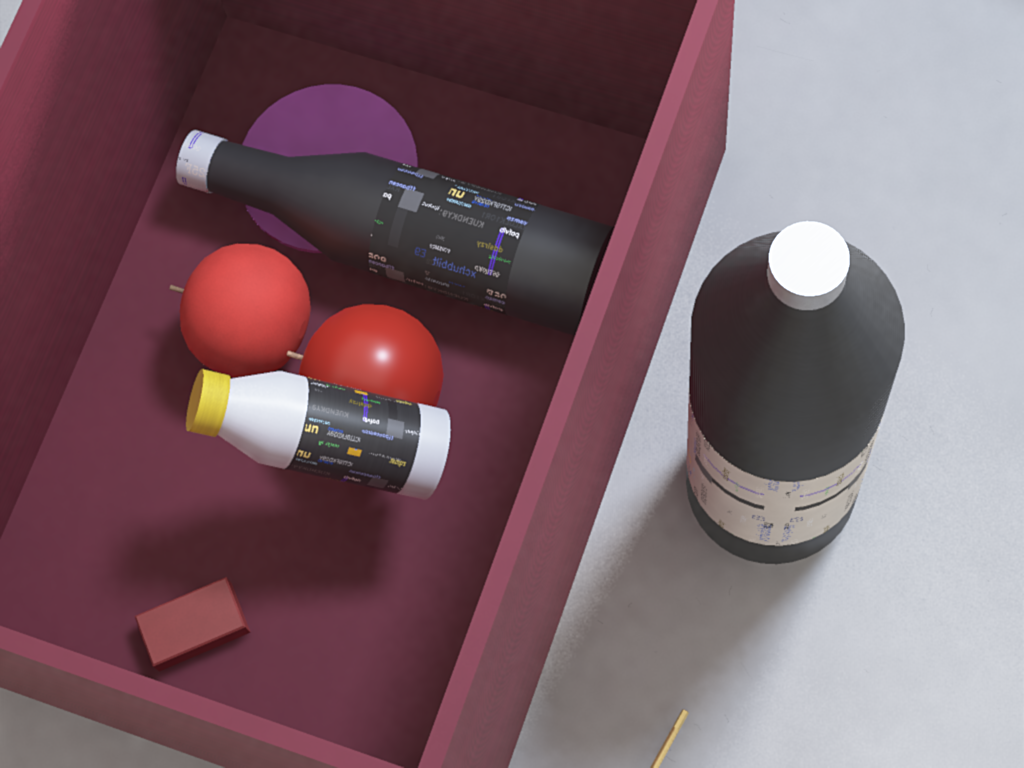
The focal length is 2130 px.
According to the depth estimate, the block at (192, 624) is 107.9cm from the camera.
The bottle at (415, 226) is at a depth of 108.9cm.
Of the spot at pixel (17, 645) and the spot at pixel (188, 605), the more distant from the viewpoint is the spot at pixel (188, 605).
